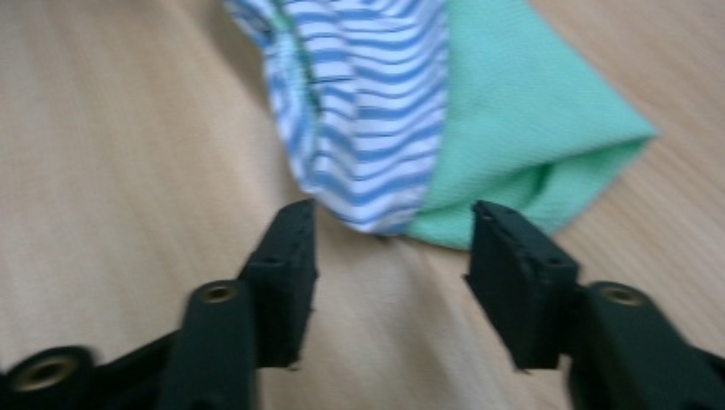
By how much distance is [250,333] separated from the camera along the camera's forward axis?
0.189 ft

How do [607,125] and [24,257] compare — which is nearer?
[24,257]

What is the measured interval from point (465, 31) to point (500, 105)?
0.039 metres

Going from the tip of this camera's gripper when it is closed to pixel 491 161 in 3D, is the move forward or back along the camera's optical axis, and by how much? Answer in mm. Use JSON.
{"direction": "forward", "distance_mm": 24}

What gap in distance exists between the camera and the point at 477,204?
9.7cm

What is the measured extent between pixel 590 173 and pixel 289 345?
13.6 centimetres

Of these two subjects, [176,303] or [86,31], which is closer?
[176,303]

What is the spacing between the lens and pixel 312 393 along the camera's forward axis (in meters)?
0.112

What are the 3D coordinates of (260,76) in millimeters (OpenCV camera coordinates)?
(-43, -55, 159)

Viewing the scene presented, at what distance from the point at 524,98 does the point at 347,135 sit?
0.291 feet

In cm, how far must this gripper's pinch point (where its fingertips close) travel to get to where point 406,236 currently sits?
2.4

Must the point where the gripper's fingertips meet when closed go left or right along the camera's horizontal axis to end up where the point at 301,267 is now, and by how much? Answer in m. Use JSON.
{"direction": "left", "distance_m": 0.021}

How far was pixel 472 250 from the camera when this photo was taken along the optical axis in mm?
97

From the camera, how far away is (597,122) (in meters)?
0.145

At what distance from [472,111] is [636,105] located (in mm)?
91

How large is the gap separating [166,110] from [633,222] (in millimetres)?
191

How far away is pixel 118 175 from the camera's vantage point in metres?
0.135

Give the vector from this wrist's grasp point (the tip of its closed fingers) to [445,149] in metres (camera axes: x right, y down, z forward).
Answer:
(0.020, -0.025, 0.014)

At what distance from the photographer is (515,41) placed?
16.0 centimetres

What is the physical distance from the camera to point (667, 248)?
0.143 meters

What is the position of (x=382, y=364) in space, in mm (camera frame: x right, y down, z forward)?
(6, 51, 117)

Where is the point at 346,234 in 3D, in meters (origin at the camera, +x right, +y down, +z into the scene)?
(-0.006, 0.011, 0.134)

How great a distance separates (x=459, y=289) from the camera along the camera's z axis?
12.9 cm

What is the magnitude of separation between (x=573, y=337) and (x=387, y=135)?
0.221 feet

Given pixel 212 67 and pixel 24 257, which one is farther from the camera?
pixel 212 67
